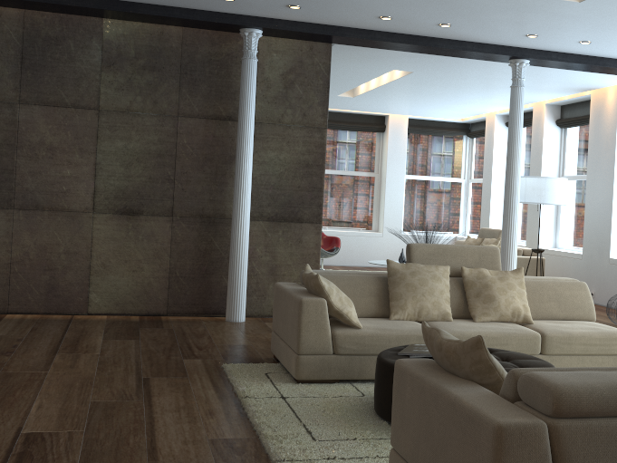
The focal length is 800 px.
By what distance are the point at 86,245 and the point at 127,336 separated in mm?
1417

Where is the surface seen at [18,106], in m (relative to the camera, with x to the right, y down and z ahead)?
(-2.74, -1.19, 7.80)

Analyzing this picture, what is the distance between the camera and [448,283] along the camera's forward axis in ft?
20.1

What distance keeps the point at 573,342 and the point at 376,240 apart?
32.7 feet

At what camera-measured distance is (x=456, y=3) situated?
6761 millimetres

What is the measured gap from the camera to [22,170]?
7.83 m

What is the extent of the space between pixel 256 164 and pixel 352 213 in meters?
7.75

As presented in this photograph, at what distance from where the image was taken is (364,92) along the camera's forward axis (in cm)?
1270

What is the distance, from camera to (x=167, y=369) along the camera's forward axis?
5.75 m

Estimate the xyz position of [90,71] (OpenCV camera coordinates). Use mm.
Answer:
(-2115, -1561, 7919)

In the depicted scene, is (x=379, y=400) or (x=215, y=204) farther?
(x=215, y=204)

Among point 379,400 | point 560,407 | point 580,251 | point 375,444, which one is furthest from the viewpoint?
point 580,251

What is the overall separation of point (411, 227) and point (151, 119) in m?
8.96

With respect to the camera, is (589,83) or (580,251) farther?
(580,251)

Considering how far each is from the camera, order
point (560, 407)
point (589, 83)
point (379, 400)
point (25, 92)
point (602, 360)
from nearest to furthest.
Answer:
point (560, 407), point (379, 400), point (602, 360), point (25, 92), point (589, 83)

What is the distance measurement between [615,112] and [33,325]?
7.85 metres

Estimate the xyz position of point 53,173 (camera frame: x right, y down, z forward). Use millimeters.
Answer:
(-2438, -561, 7894)

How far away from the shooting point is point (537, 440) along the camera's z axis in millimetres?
2470

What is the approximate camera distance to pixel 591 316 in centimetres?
637

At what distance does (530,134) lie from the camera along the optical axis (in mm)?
13882

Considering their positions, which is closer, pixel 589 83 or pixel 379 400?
pixel 379 400

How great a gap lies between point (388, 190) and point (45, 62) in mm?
8902

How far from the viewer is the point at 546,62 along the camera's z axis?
28.3 ft
